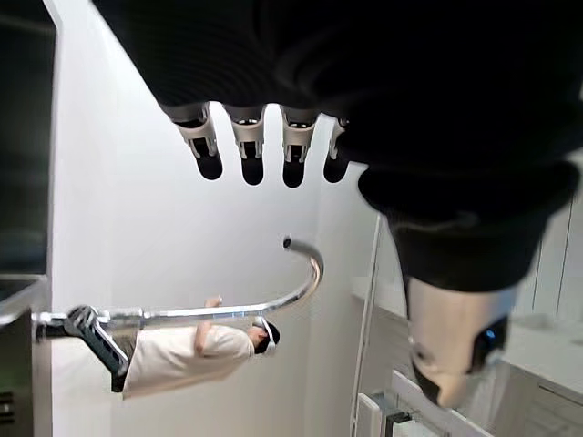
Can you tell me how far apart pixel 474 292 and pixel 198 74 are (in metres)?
0.090

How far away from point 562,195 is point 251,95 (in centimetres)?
7.8

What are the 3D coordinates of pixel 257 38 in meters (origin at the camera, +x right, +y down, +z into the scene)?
(-0.008, -0.042, 0.061)

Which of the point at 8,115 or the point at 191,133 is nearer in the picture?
the point at 191,133

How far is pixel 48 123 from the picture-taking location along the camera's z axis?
0.394m

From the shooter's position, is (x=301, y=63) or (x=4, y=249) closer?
(x=301, y=63)

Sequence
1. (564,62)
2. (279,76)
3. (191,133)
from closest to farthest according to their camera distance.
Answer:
(564,62) < (279,76) < (191,133)

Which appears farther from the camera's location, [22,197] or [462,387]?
[22,197]

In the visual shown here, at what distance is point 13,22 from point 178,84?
49.5 centimetres

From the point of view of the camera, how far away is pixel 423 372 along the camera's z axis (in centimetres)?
8.7

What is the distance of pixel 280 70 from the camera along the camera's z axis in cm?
6.4

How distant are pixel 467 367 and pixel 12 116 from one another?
55.4cm

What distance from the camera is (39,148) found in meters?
0.391

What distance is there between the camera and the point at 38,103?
0.386m

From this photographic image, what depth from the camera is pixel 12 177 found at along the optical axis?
0.378 meters

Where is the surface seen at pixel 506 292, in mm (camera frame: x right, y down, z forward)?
(51, 14, 68)

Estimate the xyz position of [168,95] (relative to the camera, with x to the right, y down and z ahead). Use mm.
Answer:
(-40, -43, 87)

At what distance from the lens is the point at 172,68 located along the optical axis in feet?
0.248

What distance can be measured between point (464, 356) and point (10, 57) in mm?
576

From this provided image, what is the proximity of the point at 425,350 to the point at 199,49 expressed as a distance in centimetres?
10.0

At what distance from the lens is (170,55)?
71mm

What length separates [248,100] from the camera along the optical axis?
0.084 m

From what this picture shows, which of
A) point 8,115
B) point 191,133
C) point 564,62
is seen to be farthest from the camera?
point 8,115
